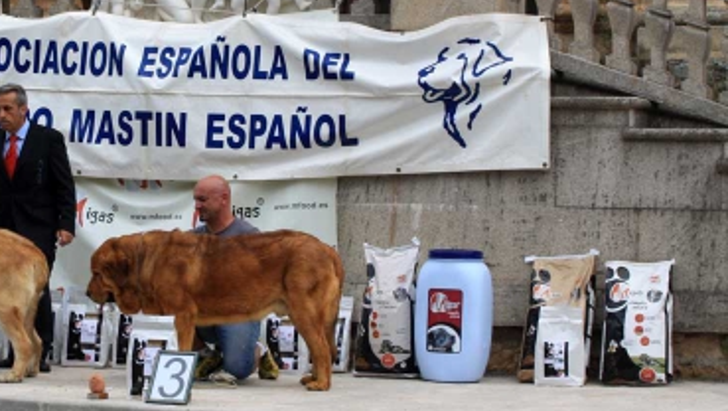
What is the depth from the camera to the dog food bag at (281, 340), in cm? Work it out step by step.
Edges: (267, 317), (305, 372)
Actual span across the line of sight ≈ 41.8 cm
Span in the image = √((305 - 267)² + (372 - 317)²) = 67 px
Focal length ≈ 2320 px
Distance from the camera = focal length × actual span / span in the image = 2320 × 41.8 / 67 = 1447.4 cm
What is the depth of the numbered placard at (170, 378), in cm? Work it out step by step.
Edges: (170, 351), (170, 405)
Actual span across the line of sight ≈ 28.3 cm
Span in the image = 405 - 351 = 54 px
Distance from the camera = focal length × actual span / span in the image = 2320 × 28.3 / 54 = 1215.9 cm
